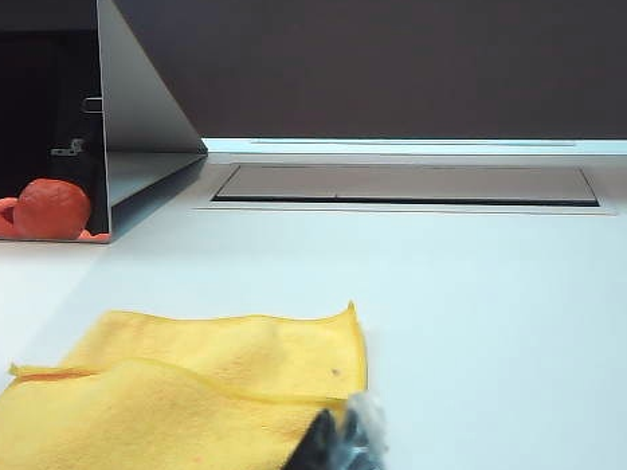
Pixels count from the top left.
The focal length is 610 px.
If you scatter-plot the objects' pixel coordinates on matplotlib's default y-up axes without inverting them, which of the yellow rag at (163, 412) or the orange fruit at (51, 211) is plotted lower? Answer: The orange fruit
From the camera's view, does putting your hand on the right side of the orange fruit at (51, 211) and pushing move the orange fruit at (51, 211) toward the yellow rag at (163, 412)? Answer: No
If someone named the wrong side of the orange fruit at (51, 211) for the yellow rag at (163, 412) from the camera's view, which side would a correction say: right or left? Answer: Right
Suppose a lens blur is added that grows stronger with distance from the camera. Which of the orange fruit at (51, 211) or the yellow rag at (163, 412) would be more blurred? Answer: The orange fruit
